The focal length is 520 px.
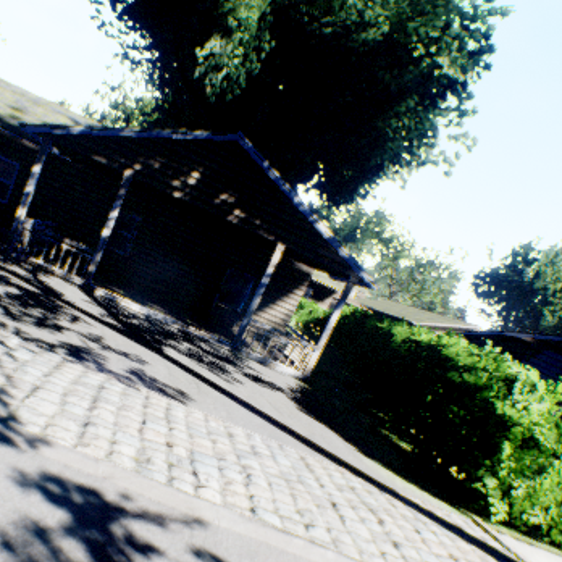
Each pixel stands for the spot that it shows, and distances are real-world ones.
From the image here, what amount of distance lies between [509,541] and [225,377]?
6378 millimetres

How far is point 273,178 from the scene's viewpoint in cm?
1555

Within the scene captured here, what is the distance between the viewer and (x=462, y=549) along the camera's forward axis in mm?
7614

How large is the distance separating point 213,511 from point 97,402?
2.32 m

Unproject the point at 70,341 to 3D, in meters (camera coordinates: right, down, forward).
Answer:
(-3.88, 1.11, 8.91)

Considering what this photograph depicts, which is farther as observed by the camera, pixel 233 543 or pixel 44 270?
pixel 44 270

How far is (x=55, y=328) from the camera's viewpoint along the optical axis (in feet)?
30.5

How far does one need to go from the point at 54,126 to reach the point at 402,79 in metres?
16.9

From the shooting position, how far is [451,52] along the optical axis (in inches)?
1091

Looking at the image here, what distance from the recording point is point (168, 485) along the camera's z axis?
5191 millimetres

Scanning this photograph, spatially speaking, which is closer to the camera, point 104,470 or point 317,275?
point 104,470

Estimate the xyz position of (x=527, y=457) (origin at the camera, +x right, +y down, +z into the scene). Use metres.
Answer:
(4.41, 3.32, 10.03)

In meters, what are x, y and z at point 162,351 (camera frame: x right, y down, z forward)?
(-2.80, 1.66, 11.64)

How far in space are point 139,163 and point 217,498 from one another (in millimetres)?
11888

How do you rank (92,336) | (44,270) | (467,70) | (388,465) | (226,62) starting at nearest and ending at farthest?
(92,336), (388,465), (44,270), (467,70), (226,62)

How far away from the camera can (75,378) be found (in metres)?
7.01

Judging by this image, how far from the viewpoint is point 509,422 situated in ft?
32.9

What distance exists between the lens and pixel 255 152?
50.2ft

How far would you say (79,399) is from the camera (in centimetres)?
625

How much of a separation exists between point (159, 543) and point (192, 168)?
12.8 meters

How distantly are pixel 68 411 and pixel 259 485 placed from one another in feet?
8.42

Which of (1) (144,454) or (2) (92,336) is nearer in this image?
(1) (144,454)

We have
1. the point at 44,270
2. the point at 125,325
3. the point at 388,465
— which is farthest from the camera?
the point at 44,270
